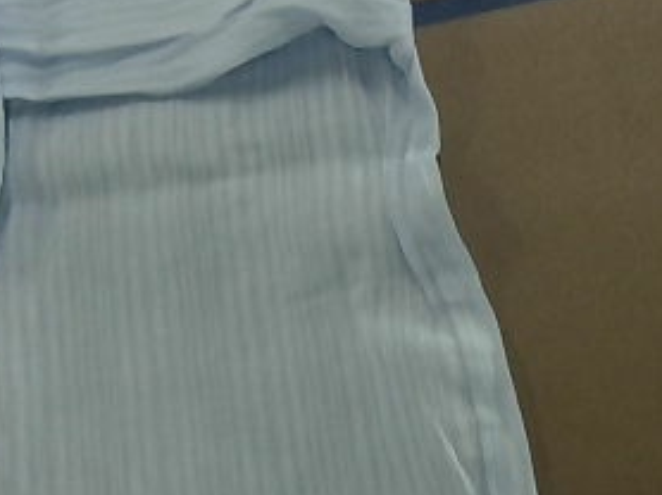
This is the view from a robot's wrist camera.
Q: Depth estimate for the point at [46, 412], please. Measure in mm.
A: 338 millimeters
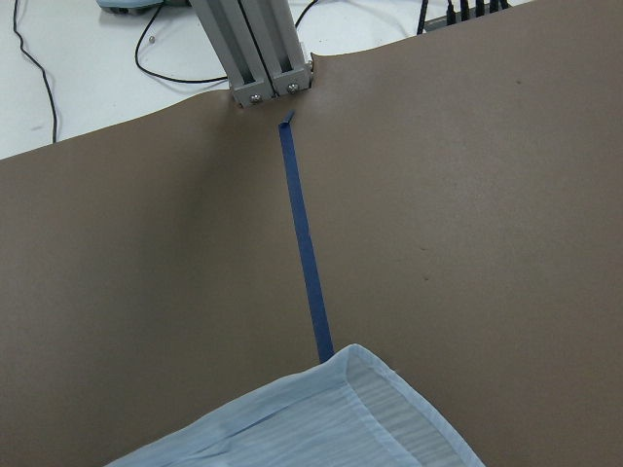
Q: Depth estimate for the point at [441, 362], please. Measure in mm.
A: 270 millimeters
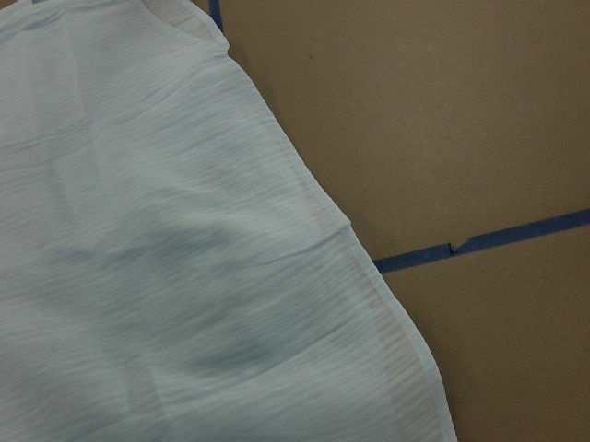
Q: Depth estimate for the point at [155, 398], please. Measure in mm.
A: 265 millimeters
